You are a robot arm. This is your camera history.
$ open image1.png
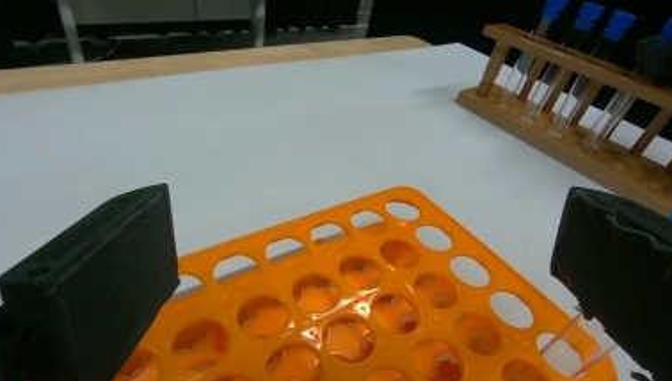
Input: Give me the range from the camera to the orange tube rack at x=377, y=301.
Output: 15.5 cm or so.
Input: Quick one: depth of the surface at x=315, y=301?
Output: I'd say 15.2 cm.
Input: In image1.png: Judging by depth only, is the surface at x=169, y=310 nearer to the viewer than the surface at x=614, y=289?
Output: No.
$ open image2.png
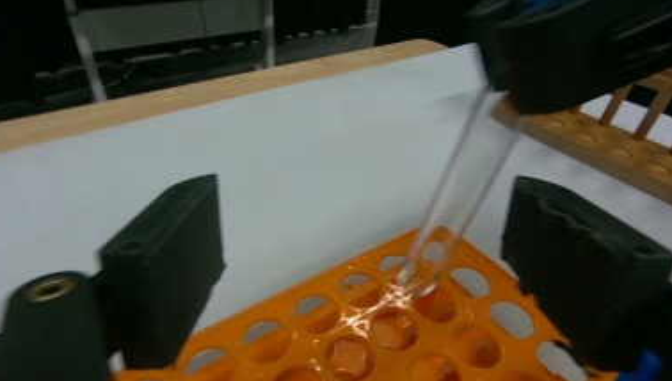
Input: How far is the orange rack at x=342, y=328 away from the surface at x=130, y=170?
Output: Looks like 22.9 cm.
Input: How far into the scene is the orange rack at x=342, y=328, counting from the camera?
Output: I'd estimate 15.3 cm.
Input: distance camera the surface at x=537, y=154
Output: Roughly 35.8 cm from the viewpoint.
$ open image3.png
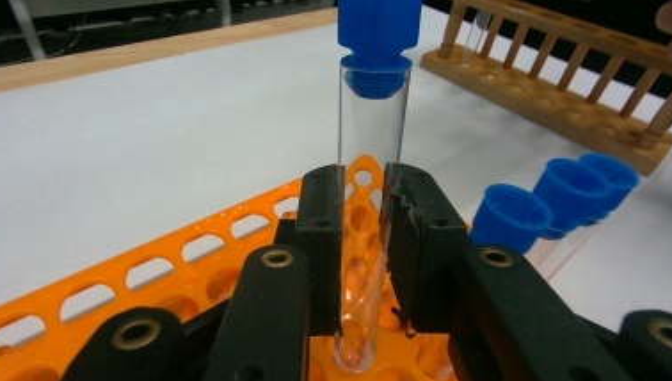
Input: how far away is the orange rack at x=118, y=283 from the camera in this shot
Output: Estimated at 14.4 cm.
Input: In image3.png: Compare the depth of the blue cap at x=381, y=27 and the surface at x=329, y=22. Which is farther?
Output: The more distant is the surface at x=329, y=22.
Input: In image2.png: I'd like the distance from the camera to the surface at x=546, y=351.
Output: Close to 20.3 cm.
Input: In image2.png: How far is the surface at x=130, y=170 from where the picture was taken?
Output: 29.7 cm from the camera.
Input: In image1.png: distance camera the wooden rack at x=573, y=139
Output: Around 37.4 cm.
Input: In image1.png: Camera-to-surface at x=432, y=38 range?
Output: I'd estimate 132.0 cm.
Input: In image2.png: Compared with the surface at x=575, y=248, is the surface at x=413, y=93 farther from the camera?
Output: Yes.
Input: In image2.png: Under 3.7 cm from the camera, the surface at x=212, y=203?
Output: No.
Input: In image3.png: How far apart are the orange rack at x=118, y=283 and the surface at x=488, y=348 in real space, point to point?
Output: My estimate is 13.3 cm.
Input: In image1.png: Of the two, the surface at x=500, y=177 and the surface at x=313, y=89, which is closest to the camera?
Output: The surface at x=500, y=177, it seems.
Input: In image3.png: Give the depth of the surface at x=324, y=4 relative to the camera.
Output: Somewhere near 245.7 cm.
